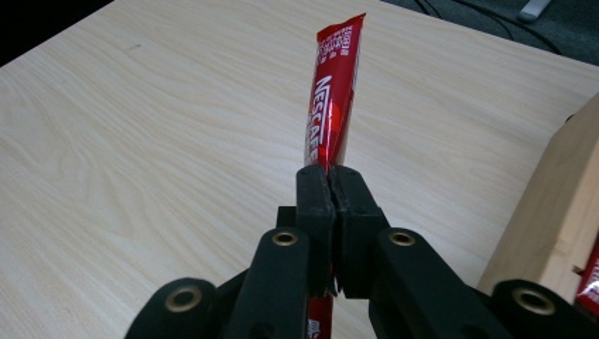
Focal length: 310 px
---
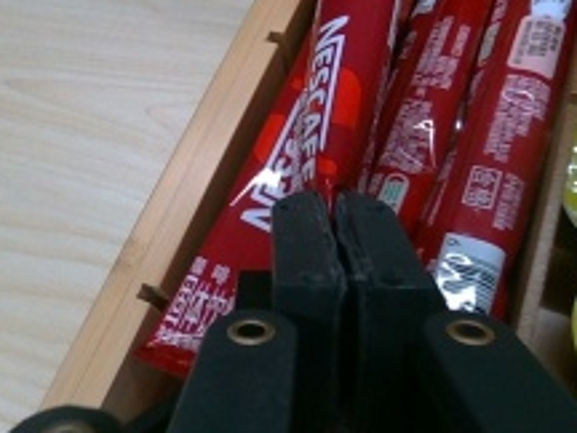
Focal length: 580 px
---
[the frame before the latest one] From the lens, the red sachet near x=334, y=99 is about 114 millimetres away.
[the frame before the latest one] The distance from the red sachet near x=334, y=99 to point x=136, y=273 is 188 millimetres.
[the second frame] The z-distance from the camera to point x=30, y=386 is 191 millimetres.
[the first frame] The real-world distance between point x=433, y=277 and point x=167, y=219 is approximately 215 millimetres.
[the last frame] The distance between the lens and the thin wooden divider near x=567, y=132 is 124 millimetres.
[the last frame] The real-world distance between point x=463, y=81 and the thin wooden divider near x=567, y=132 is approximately 29 millimetres.
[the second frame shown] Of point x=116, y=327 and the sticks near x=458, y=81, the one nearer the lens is point x=116, y=327.
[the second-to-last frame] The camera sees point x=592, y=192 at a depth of 142 millimetres.
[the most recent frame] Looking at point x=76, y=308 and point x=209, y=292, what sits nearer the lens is point x=209, y=292.
